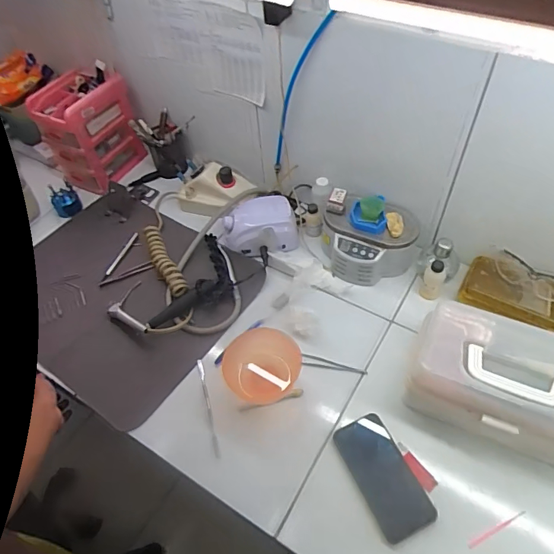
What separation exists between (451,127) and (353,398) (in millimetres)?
467

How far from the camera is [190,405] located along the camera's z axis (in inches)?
29.01

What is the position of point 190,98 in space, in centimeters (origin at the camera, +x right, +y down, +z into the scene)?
(-18.2, -37.6, 93.2)

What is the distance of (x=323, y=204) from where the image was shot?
3.043 ft

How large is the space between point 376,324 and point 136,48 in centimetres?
73.0

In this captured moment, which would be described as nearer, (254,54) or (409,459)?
(409,459)

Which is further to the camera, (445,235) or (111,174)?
(111,174)

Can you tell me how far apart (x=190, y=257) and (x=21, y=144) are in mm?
605

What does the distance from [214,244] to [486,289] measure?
52.8cm

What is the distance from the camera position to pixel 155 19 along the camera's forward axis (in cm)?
83.5

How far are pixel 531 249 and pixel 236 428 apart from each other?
0.602m

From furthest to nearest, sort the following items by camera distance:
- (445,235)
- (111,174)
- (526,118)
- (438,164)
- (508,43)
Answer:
(111,174) → (445,235) → (438,164) → (526,118) → (508,43)

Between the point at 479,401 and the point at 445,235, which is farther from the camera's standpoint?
the point at 445,235

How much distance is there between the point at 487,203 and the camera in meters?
0.786

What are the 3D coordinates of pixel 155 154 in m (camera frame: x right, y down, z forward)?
(-0.291, -0.292, 1.056)

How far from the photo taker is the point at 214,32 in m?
0.786

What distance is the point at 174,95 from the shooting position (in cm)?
95.5

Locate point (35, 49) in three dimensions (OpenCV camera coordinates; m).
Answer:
(-0.585, -0.551, 1.073)

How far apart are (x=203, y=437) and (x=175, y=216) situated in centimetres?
49.8

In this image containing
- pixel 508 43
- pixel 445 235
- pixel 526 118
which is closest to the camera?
pixel 508 43

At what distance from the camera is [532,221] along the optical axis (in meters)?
0.764

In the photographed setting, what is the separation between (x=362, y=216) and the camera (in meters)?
0.817

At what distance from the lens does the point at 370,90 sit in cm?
72.1
